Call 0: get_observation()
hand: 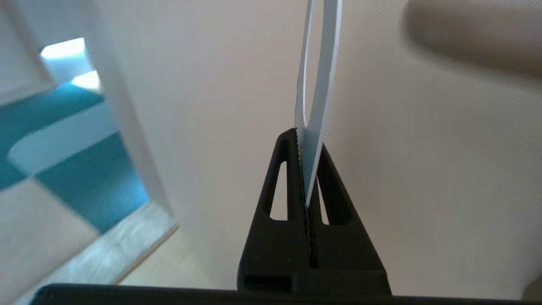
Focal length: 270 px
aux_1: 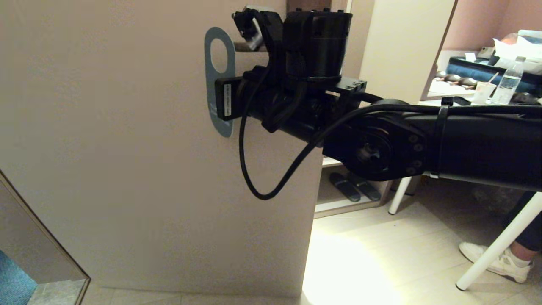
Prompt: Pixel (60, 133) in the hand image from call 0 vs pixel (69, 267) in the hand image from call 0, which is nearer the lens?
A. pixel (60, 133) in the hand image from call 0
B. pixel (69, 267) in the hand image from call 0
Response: B

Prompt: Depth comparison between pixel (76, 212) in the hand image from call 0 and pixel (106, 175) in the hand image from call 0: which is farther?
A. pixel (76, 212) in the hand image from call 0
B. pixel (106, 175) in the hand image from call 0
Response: B

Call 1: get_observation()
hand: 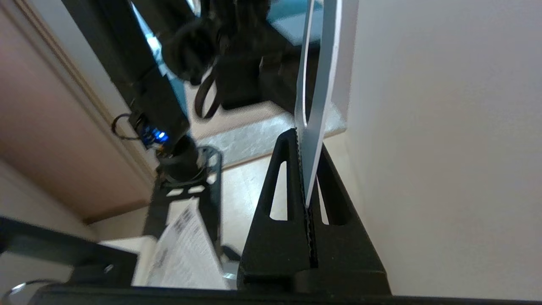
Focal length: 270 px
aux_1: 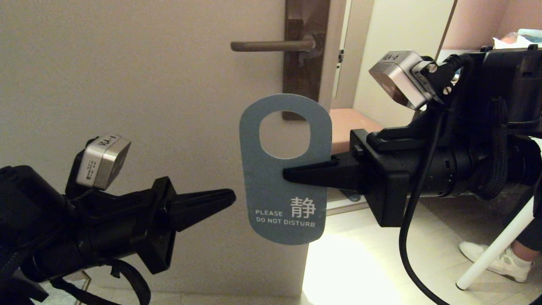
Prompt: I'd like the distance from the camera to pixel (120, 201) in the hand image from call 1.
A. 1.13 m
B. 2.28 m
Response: A

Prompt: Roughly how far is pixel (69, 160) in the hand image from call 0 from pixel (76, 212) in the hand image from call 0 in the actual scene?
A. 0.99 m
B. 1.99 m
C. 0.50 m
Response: C

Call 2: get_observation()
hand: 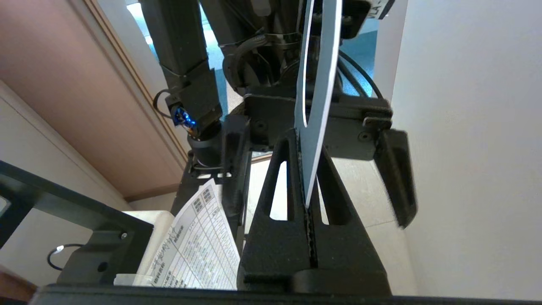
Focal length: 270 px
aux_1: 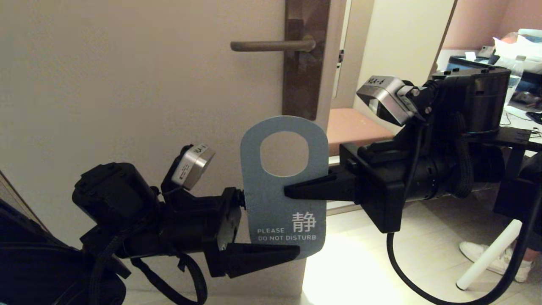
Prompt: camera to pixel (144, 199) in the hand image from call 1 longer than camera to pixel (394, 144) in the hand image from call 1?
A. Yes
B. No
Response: A

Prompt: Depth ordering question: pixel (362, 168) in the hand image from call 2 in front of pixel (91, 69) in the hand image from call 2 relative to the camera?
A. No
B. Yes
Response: A

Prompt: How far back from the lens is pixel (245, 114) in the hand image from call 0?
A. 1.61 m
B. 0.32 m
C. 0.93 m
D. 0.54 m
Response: B

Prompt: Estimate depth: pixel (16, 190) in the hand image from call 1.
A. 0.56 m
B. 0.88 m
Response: B

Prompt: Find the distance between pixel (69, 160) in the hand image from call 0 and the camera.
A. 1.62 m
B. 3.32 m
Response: A

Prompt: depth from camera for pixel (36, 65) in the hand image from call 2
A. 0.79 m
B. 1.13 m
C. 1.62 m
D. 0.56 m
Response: A

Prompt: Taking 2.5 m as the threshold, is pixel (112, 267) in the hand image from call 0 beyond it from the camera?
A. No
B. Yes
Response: A

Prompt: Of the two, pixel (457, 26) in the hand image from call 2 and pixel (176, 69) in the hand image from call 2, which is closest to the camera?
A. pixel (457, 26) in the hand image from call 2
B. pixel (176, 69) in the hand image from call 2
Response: B

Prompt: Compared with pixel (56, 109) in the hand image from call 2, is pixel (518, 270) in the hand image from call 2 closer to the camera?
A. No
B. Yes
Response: B

